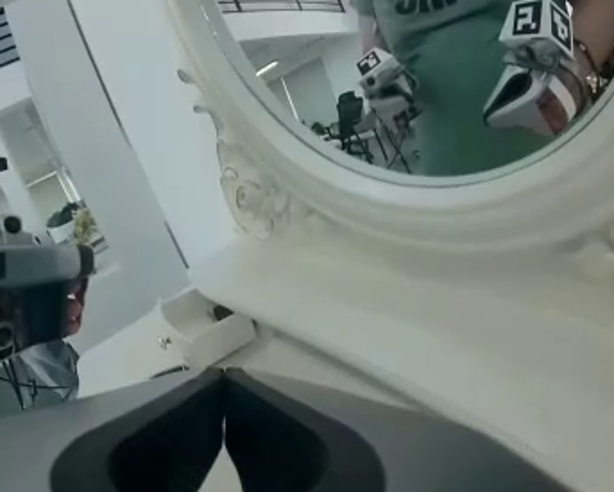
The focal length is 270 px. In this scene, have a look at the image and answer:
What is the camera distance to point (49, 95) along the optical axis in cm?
56.4

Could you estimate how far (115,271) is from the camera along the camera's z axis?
0.864 m

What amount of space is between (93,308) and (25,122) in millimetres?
3076

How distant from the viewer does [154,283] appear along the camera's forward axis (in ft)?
3.253

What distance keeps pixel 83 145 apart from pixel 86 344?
32.07 inches

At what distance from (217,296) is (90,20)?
3.141 ft

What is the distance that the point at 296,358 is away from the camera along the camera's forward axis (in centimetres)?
35.9

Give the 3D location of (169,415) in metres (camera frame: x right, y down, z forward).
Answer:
(-0.038, 0.052, 0.066)

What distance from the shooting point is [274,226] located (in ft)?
1.325

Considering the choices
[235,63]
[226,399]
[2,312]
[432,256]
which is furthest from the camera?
[235,63]

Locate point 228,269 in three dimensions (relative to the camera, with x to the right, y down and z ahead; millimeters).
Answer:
(-127, 39, 429)

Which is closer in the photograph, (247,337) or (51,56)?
(247,337)

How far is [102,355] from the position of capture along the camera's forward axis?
432mm

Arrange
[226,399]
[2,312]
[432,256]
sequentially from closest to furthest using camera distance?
[226,399] → [2,312] → [432,256]

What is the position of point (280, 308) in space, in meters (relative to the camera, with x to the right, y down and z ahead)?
(-0.030, 0.074, 0.317)

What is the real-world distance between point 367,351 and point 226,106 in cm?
32.4

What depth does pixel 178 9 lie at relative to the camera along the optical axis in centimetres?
25.4

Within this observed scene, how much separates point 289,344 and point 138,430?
1.110 ft

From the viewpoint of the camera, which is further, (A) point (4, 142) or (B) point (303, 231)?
(A) point (4, 142)

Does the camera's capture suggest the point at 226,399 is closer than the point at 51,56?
Yes

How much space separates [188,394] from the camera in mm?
79

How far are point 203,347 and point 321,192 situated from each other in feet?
0.853

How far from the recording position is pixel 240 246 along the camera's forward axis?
1.599 feet
